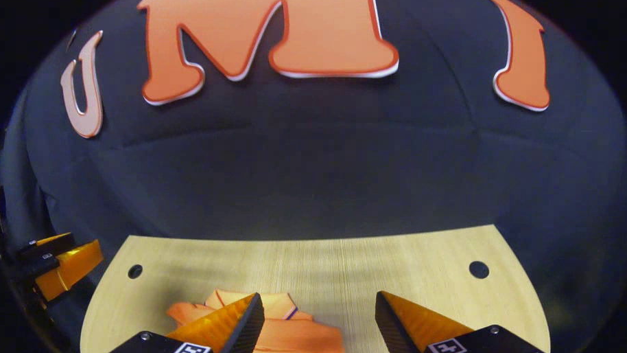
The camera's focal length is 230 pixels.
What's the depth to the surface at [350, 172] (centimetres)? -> 35.1
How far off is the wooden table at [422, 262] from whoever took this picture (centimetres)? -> 38.4
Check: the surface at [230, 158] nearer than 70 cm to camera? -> Yes.
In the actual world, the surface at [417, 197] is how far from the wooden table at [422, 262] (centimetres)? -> 15.7
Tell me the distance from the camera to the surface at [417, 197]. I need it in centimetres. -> 38.0
